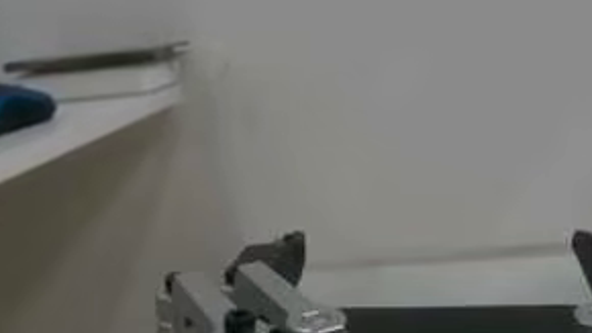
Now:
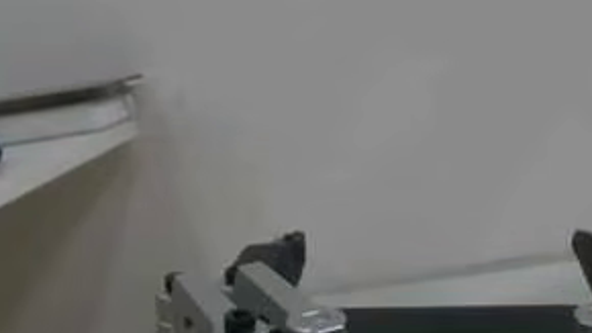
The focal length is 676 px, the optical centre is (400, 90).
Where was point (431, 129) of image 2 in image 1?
[469, 112]
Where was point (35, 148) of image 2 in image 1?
[86, 106]
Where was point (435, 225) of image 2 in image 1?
[467, 207]
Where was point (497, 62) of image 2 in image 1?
[538, 49]
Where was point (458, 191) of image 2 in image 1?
[492, 174]
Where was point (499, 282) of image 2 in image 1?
[527, 267]
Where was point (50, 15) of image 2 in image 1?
out of view
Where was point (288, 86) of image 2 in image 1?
[331, 62]
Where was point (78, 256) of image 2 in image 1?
[118, 215]
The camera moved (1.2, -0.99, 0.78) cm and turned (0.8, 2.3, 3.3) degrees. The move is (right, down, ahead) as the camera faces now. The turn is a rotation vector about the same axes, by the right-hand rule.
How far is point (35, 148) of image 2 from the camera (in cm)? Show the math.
In image 1: (86, 106)
Lens distortion: small
Corrected for the turn = (86, 106) rotated by (-0.8, -2.3, -3.3) degrees = (54, 135)
Disparity in x = 54 - 35 = 19 px
Pixels from centre = 54 - 400 = -346 px
Depth = (focal length * move right - pixels from centre * move ahead) / disparity = (676 * 1.2 - (-346) * 0.78) / 19 = (811.2 - (-269.88)) / 19 = 1081.08 / 19 = 56.9 cm
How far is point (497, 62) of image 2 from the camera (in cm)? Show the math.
In image 1: (538, 49)
Lens distortion: small
Corrected for the turn = (538, 49) rotated by (-0.8, -2.3, -3.3) degrees = (508, 52)
Disparity in x = 508 - 497 = 11 px
Pixels from centre = 508 - 400 = 108 px
Depth = (focal length * move right - pixels from centre * move ahead) / disparity = (676 * 1.2 - 108 * 0.78) / 11 = (811.2 - 84.24) / 11 = 726.96 / 11 = 66.1 cm
